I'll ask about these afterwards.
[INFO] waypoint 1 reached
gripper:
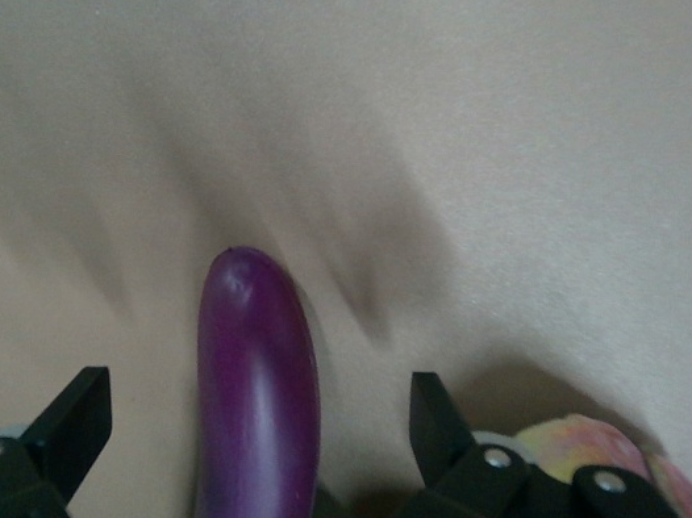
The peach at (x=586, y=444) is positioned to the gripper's right.
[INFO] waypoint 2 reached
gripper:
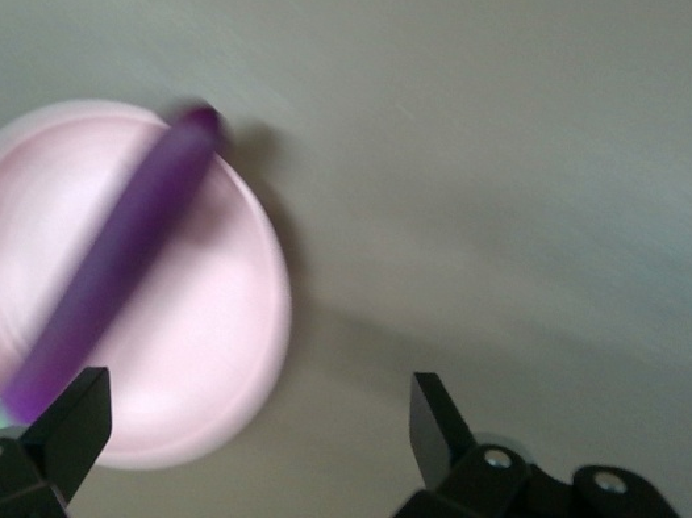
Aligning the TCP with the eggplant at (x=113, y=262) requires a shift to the left.
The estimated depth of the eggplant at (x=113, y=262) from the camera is 23 centimeters.
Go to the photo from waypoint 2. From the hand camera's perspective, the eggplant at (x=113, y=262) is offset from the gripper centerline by 3 centimeters up.
